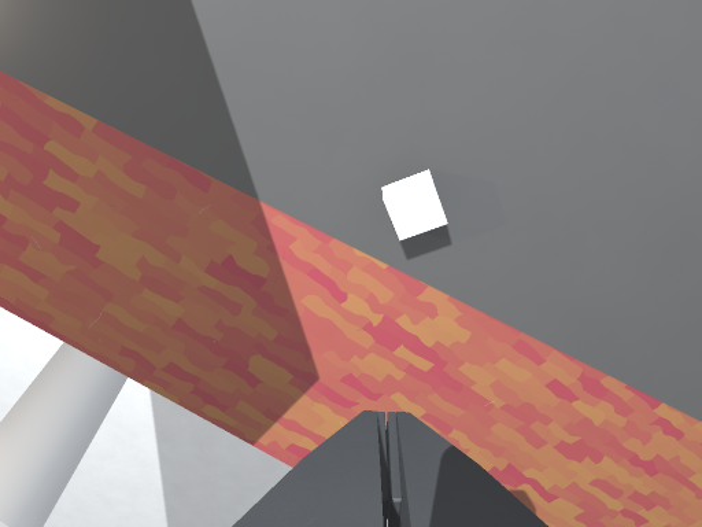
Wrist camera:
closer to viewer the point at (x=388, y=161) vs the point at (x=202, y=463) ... the point at (x=388, y=161)
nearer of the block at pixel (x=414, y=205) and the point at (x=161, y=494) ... the block at pixel (x=414, y=205)
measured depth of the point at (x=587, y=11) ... 28.3 cm
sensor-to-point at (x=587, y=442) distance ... 43.1 cm
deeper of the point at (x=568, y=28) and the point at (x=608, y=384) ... the point at (x=608, y=384)
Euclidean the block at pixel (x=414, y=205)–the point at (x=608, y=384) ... 21.6 cm
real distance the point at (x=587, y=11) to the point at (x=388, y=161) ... 12.9 cm
